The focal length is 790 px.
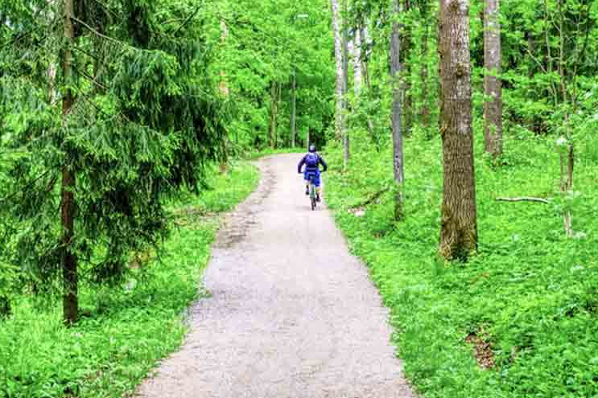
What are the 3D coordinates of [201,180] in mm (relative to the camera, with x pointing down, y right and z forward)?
(-315, -1646, 13246)

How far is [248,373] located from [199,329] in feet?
7.29

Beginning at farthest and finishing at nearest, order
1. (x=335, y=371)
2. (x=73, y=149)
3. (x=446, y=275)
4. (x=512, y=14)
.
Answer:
(x=512, y=14) > (x=446, y=275) > (x=73, y=149) > (x=335, y=371)

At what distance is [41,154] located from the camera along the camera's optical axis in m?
10.3

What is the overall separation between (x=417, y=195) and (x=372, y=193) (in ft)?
15.2

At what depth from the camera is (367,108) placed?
2743 centimetres

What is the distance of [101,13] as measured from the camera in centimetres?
1142

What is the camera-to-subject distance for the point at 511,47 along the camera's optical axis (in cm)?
2913

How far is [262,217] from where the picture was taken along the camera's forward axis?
77.0ft

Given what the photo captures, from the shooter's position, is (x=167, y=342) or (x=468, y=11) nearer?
(x=167, y=342)

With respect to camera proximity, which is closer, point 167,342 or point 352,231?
point 167,342

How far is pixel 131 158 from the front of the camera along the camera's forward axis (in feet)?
36.4

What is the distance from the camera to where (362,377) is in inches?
346

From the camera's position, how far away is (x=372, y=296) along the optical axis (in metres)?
12.9

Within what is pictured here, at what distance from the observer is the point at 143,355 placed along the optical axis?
9464 mm

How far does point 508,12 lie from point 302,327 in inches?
385

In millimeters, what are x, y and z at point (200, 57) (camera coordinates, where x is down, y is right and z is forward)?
(-2215, -1536, 12198)

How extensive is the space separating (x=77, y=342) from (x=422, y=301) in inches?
200

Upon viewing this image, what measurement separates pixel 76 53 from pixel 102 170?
5.85 feet

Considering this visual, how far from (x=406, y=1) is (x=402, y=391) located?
21894 millimetres

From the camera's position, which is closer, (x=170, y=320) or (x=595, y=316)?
(x=595, y=316)

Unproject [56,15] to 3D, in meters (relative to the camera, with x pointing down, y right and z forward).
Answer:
(-2.60, -3.44, 10.98)

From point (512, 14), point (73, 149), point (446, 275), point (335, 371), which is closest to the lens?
point (335, 371)
